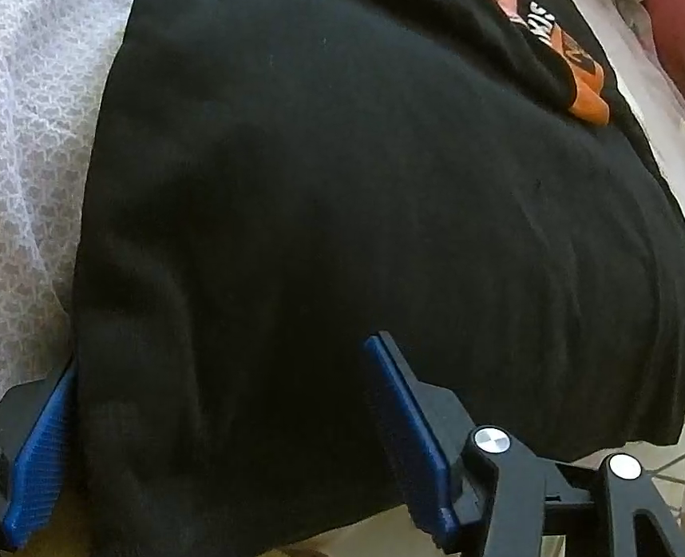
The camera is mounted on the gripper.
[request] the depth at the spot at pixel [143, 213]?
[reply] Looks like 9.5 centimeters.
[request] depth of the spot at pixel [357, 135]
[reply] About 14.5 centimeters from the camera.
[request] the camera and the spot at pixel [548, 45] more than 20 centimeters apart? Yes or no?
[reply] yes
